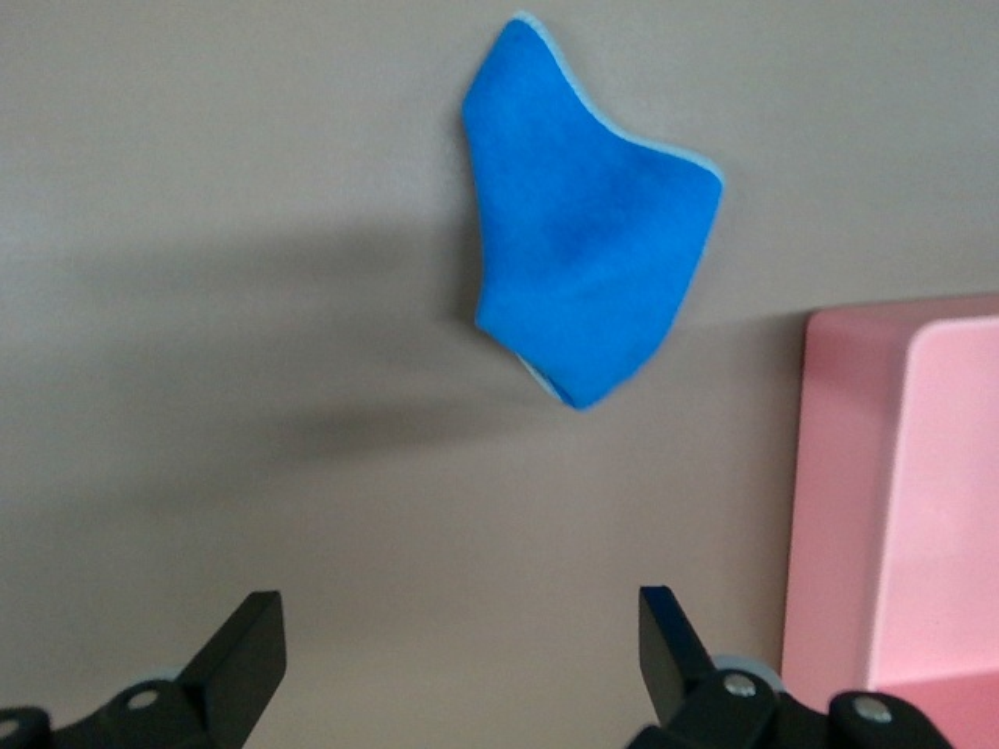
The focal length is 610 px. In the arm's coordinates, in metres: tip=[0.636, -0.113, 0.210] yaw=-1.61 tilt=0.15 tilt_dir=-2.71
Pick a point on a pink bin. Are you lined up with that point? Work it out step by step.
Pink bin: at (903, 409)
Going straight down, the gripper lands at: (456, 386)
Offset right in the picture ≈ 0.220 m
Offset up in the picture ≈ 0.007 m, ignoring height (the point only appears below the landing spot because of the viewpoint)
Picture right, in the arm's axes = (cos(yaw), sin(yaw)) = (cos(-1.61), sin(-1.61)) = (-0.039, -0.999)
Picture up, in the arm's axes = (-sin(yaw), cos(yaw)) = (0.999, -0.039)
Move = offset right · picture right + offset up · picture up = 0.220 · (-0.039, -0.999) + 0.007 · (0.999, -0.039) = (-0.002, -0.220) m
Target = tip + move = (0.636, -0.113) + (-0.002, -0.220) = (0.634, -0.333) m
Distance to move = √((-0.002)² + (-0.220)²) = 0.220 m
Lined up (within 0.02 m)? 0.220 ≥ 0.02, so no
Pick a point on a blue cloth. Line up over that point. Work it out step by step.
Blue cloth: at (595, 214)
Going straight down, the gripper lands at: (456, 386)
Offset right in the picture ≈ 0.073 m
Offset up in the picture ≈ 0.102 m
Picture right, in the arm's axes = (cos(yaw), sin(yaw)) = (cos(-1.61), sin(-1.61)) = (-0.039, -0.999)
Picture up, in the arm's axes = (-sin(yaw), cos(yaw)) = (0.999, -0.039)
Move = offset right · picture right + offset up · picture up = 0.073 · (-0.039, -0.999) + 0.102 · (0.999, -0.039) = (0.099, -0.077) m
Target = tip + move = (0.636, -0.113) + (0.099, -0.077) = (0.735, -0.190) m
Distance to move = √(0.099² + (-0.077)²) = 0.125 m
Lined up already (within 0.02 m)? 0.125 ≥ 0.02, so no
